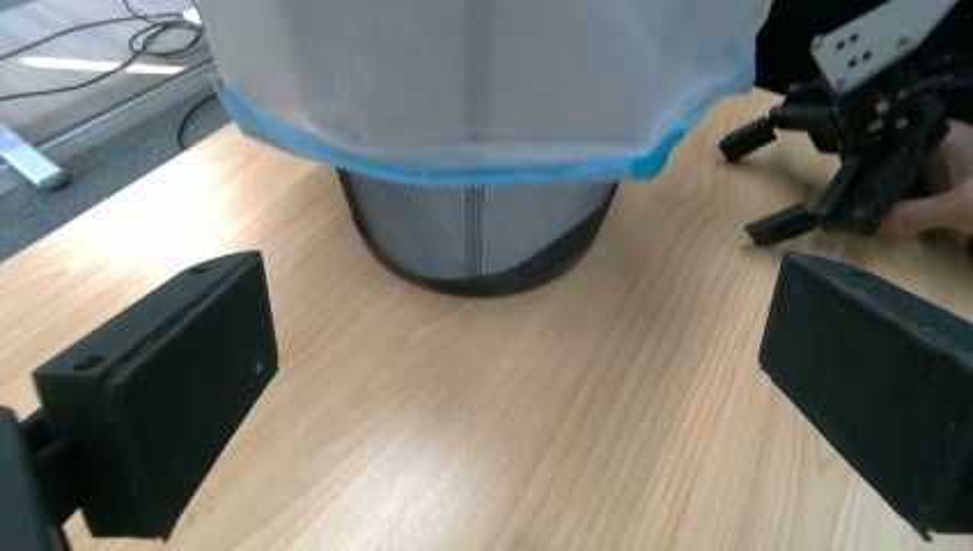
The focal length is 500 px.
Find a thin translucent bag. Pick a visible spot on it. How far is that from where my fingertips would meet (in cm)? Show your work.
Where the fingertips would meet: pixel (531, 304), depth ~ 11.2 cm
Thin translucent bag: pixel (441, 92), depth ~ 18.7 cm
Ahead = object depth - fingertip depth = 18.7 - 11.2 = 7.5 cm
Right of the fingertips ~ -2.7 cm
Down from the fingertips ~ -7.5 cm
Distance = sqrt(ahead**2 + right**2 + down**2) = sqrt(7.5**2 + (-2.7)**2 + (-7.5)**2) = 10.9 cm
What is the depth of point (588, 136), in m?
0.201
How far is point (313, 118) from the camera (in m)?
0.216
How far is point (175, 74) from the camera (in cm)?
161.1
